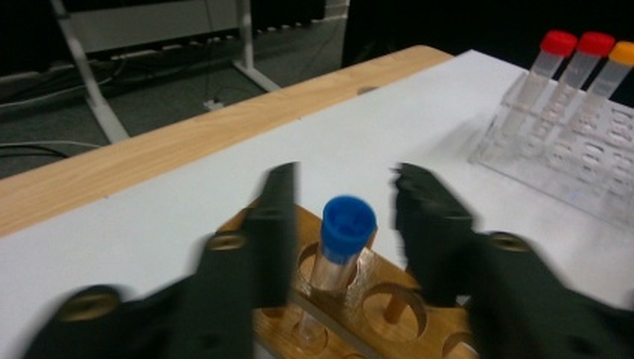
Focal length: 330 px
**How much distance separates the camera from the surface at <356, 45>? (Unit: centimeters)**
151.4 cm.

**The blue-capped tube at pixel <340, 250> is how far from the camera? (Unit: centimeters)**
9.9 cm.

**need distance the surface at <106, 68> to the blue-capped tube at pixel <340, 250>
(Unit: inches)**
78.7 in.

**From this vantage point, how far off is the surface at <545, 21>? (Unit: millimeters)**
869 mm.

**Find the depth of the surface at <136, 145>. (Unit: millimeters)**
337 mm.

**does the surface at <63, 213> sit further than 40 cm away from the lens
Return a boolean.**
False

